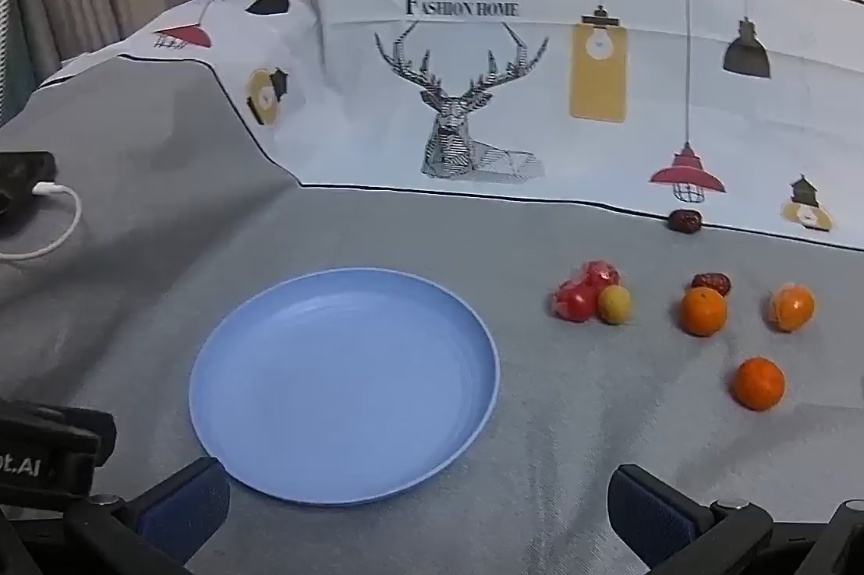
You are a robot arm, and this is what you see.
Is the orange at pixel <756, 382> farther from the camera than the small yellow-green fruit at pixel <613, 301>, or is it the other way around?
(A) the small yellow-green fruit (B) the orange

A

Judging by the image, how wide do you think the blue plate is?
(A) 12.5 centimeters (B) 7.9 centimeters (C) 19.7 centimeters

C

